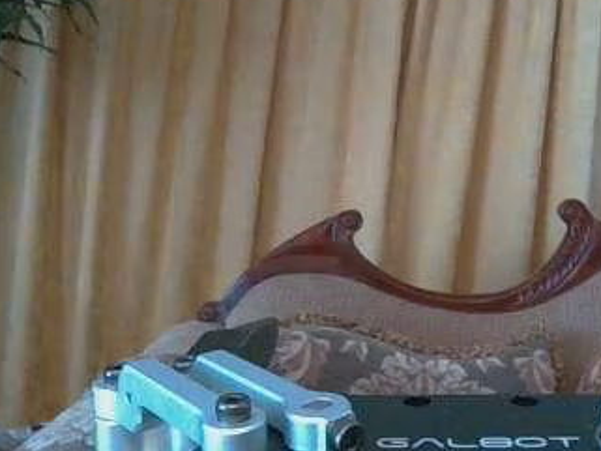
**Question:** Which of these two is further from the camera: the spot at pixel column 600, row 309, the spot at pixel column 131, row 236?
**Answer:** the spot at pixel column 131, row 236

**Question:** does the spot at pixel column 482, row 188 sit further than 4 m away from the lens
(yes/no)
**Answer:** no

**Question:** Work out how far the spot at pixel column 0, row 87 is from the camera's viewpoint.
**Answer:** 2.41 m

